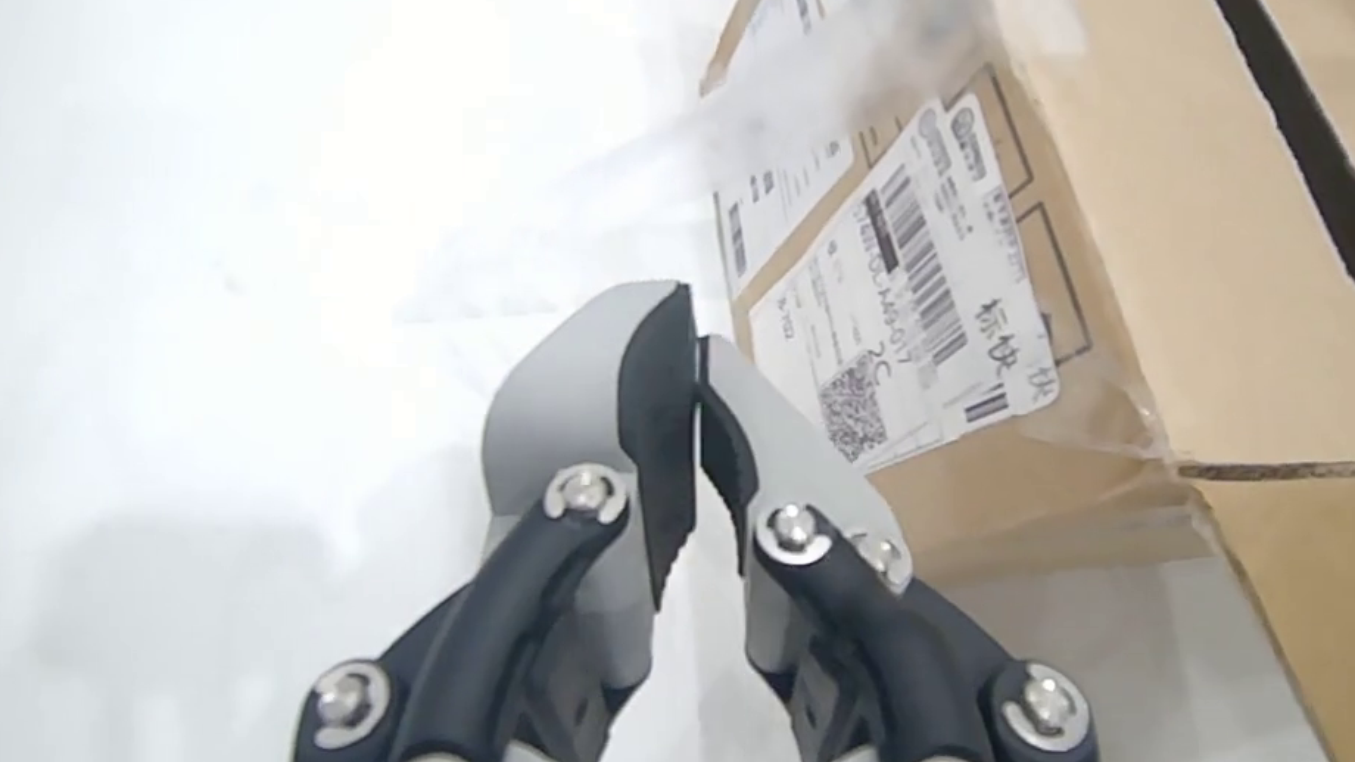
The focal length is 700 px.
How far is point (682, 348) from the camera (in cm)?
11.8
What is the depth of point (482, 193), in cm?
27.8
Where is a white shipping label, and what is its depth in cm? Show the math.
Position in the image: (906, 335)
Edges: (854, 192), (932, 447)
Span in pixels = √((932 − 854)² + (447 − 192)²) = 267 px
Actual span ≈ 7.6 cm
Depth = focal length × actual span ÷ span in pixels = 700 × 7.6 ÷ 267 = 19.9 cm
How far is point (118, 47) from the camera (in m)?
0.25
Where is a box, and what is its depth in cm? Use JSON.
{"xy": [1254, 183], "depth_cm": 17.3}
